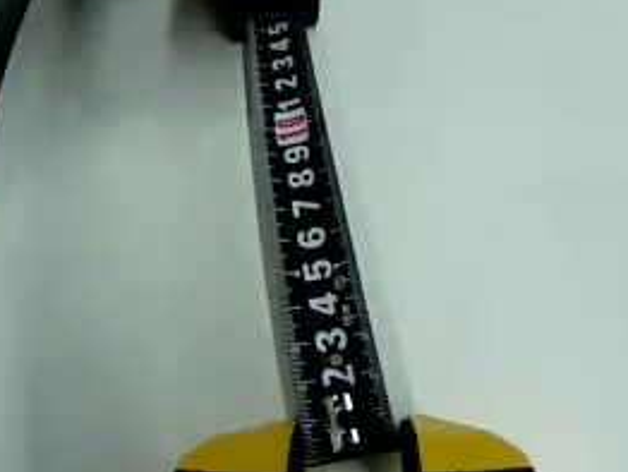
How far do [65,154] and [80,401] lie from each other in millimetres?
98

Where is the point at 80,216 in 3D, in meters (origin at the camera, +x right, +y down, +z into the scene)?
(-0.086, -0.005, 0.174)

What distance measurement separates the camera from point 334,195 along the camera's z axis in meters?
0.143

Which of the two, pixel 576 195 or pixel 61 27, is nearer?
pixel 576 195

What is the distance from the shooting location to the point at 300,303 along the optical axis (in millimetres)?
132

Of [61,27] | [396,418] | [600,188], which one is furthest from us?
[61,27]

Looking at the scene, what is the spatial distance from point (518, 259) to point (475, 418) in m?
0.050

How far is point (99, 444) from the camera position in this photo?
0.456 ft

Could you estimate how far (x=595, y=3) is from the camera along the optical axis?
7.29 inches

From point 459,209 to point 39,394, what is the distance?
0.498 feet

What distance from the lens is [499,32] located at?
184mm

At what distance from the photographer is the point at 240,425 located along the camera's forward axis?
0.137 meters

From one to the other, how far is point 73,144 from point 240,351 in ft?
0.367

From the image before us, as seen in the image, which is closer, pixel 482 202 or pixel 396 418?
pixel 396 418

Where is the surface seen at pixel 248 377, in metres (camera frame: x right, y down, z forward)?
(-0.019, 0.041, 0.143)

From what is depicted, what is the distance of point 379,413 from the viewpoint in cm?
11.8

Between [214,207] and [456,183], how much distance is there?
8.0 cm

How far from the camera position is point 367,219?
0.519ft

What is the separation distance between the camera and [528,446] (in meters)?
0.123

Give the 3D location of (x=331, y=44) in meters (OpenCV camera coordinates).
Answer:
(0.006, -0.076, 0.191)

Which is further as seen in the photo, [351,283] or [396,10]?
[396,10]

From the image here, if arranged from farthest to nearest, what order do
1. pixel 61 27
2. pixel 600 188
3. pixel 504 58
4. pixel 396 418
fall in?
1. pixel 61 27
2. pixel 504 58
3. pixel 600 188
4. pixel 396 418
